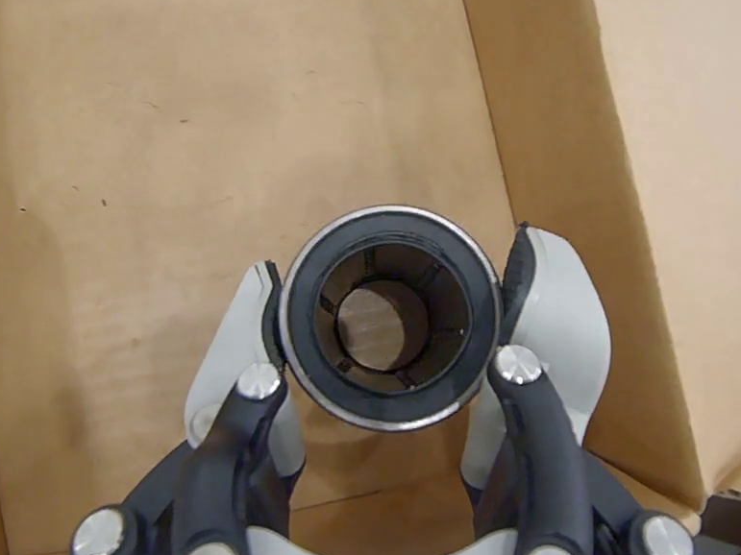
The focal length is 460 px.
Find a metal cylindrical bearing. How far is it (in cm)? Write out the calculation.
Location: (389, 396)
Opposite edges: (372, 430), (406, 206)
Span in the image = sqrt((406 - 372)^2 + (430 - 206)^2) = 227 px
Physical span ≈ 5.1 cm
Depth = focal length * physical span / span in the image = 460 * 5.1 / 227 = 10.3 cm
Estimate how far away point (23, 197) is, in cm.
16.2
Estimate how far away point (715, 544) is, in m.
0.114
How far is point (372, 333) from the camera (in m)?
0.170
